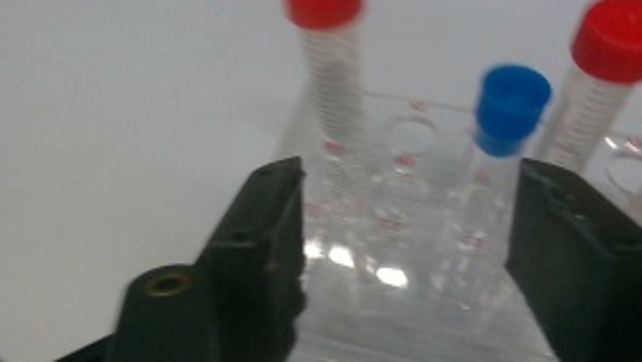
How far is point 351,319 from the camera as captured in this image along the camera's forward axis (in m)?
0.19

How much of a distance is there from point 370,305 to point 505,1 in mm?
221

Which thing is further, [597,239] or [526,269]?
[526,269]

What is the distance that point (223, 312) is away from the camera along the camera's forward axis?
7.5 centimetres

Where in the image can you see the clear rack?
[413, 285]

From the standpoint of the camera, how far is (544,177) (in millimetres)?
90

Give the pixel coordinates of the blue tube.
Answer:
(507,115)

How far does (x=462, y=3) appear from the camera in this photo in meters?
0.31

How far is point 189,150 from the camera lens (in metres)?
0.26

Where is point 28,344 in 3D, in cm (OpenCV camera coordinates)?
(-11.7, 6.6, 21.0)

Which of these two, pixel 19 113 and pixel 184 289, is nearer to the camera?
pixel 184 289

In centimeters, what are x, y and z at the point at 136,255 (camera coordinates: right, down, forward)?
(-8.1, 3.3, 22.9)

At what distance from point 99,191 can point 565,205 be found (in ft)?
0.74

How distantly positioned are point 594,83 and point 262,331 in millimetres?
96

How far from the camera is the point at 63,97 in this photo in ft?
0.95

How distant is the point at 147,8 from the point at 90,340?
8.43 inches

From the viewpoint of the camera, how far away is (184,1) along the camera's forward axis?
330 mm

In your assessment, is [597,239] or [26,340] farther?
[26,340]

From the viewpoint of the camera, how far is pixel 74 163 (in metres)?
0.26
